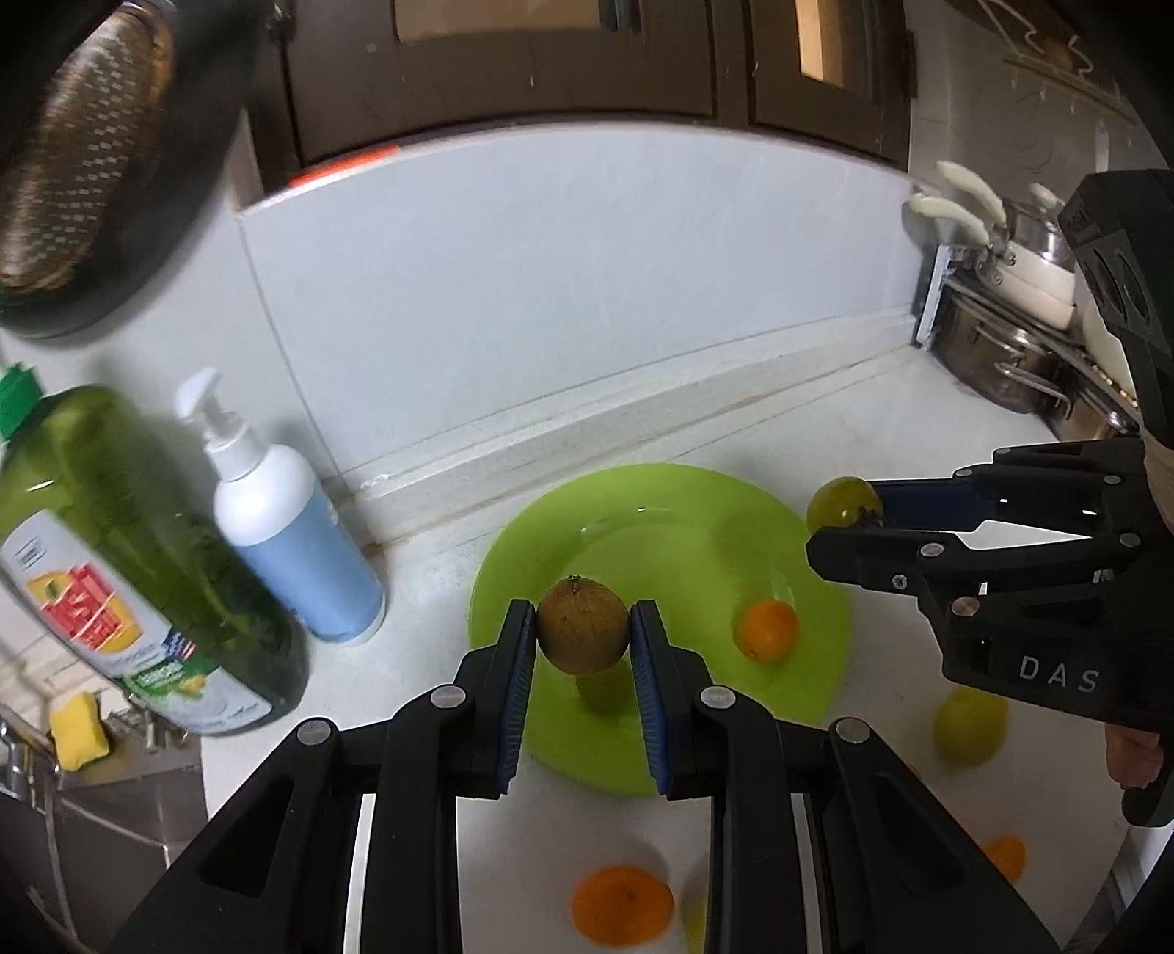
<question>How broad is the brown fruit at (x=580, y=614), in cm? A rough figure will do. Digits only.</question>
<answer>2</answer>
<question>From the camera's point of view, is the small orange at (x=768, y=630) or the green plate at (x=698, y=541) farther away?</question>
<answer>green plate</answer>
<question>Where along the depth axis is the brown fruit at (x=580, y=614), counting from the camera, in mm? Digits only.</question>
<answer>111</answer>
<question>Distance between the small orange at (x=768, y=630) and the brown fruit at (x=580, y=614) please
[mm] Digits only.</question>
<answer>144</answer>
